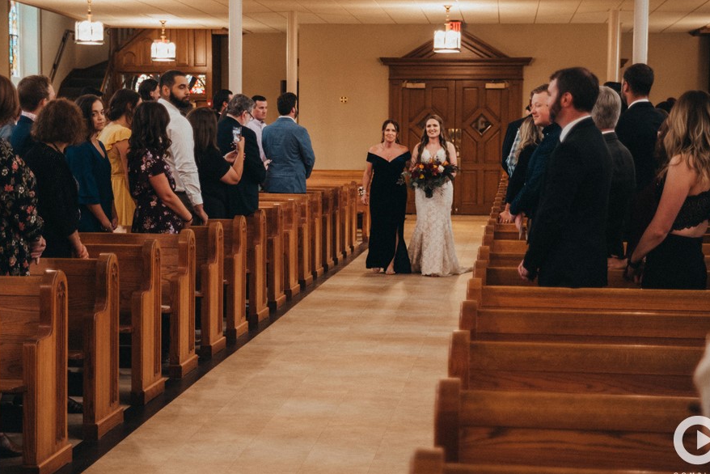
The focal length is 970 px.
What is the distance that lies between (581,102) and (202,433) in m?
2.21

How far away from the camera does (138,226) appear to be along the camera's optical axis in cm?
585

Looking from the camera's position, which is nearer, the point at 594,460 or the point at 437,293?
the point at 594,460

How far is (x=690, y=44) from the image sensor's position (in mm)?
17046

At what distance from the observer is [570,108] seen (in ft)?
11.9

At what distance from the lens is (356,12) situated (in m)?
14.8

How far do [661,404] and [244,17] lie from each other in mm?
14448

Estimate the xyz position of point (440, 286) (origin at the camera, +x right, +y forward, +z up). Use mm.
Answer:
(782, 8927, -456)

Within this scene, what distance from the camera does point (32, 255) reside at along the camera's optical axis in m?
4.21

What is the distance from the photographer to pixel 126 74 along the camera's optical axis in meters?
17.6

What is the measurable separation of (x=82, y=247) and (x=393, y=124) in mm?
5444

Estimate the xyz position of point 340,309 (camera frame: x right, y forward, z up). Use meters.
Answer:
(-0.12, 7.68, -0.57)

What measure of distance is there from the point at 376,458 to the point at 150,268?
1554 millimetres

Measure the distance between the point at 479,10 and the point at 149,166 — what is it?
959cm

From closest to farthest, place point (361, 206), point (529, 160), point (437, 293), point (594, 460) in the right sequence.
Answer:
point (594, 460) < point (529, 160) < point (437, 293) < point (361, 206)

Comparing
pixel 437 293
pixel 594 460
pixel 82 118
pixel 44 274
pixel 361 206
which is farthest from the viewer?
pixel 361 206

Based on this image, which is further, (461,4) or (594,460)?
(461,4)

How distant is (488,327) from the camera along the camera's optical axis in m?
3.11

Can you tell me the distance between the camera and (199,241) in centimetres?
605

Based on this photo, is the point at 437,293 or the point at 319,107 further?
the point at 319,107

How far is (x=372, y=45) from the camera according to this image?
1709cm

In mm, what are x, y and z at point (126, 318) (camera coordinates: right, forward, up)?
(-1196, 5079, -425)

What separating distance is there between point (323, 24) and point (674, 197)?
13719 mm
